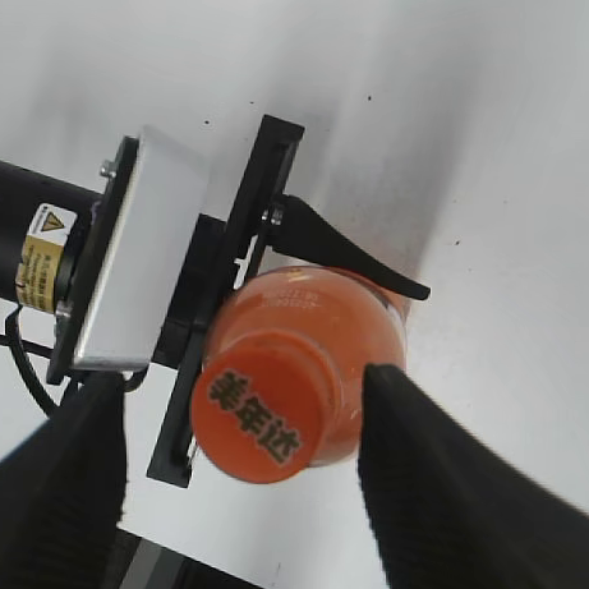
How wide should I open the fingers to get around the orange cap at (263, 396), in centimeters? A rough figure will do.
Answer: I'd estimate 3 cm.
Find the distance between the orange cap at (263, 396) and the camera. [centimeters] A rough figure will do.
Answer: Depth: 13 cm.
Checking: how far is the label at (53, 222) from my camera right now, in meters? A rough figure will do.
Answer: I'd say 0.24 m.
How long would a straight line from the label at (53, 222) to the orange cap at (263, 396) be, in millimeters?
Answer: approx 148 mm
